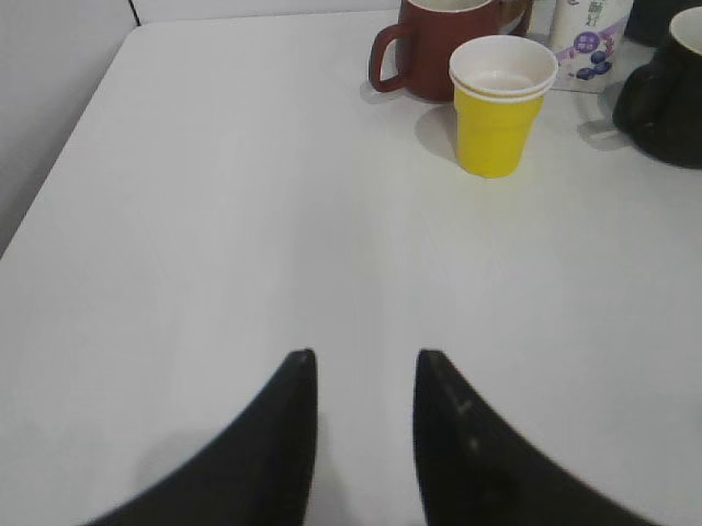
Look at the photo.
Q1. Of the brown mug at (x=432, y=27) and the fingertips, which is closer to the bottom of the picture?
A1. the fingertips

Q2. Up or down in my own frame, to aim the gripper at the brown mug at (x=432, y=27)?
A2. up

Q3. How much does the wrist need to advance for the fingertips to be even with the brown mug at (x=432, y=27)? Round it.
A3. 37cm

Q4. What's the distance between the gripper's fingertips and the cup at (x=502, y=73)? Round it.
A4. 34cm

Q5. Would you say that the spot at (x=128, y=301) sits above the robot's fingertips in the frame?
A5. yes

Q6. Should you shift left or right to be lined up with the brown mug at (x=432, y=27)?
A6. right

